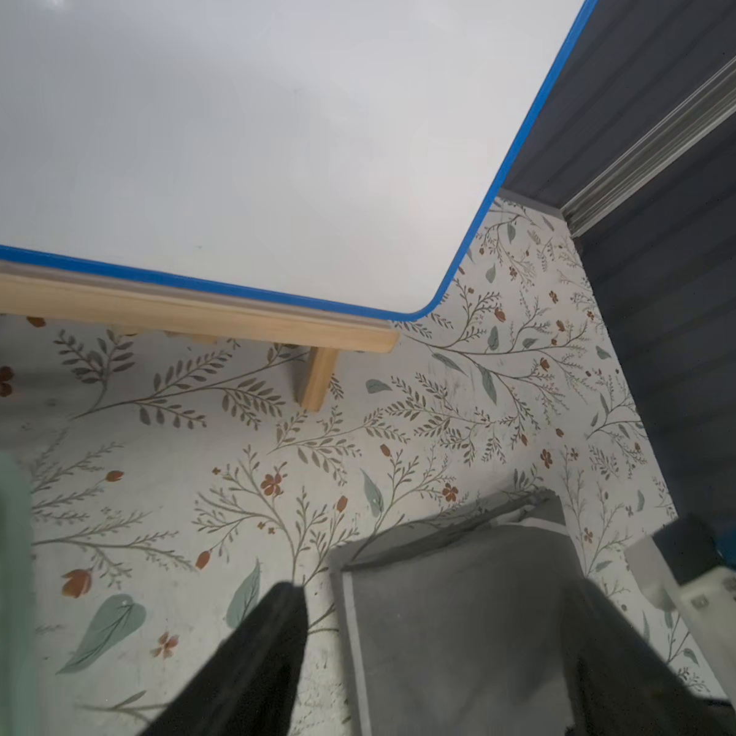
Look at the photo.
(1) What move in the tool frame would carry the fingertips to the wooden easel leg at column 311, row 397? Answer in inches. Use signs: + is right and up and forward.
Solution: (-3.0, -2.1, 6.9)
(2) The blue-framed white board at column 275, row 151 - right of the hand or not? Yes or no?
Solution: no
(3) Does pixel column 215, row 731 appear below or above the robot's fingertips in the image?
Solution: below
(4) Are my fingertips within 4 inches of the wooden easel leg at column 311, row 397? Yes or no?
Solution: no
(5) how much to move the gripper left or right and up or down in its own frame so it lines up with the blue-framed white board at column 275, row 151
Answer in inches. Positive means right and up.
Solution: (-2.4, 3.4)
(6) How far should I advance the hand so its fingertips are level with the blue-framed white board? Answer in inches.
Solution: 4.9
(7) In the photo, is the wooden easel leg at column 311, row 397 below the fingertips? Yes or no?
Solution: no
